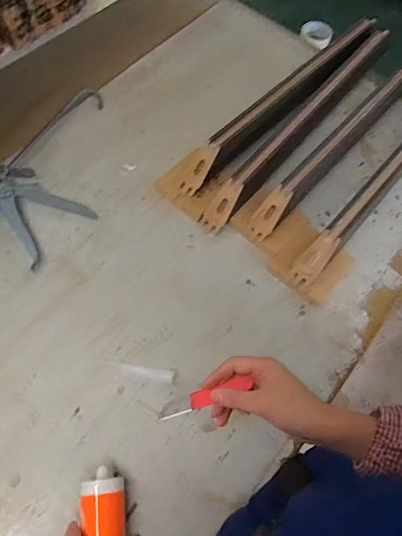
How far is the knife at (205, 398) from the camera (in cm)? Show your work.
Edge pixels: (157, 415), (253, 379)
Physical size across the line of sight ≈ 11.1 cm
Size in the image = √((253 − 157)² + (415 − 379)²) = 103 px
Focal length ≈ 410 px
Distance = focal length × physical size / size in the image = 410 × 11.1 / 103 = 44.2 cm
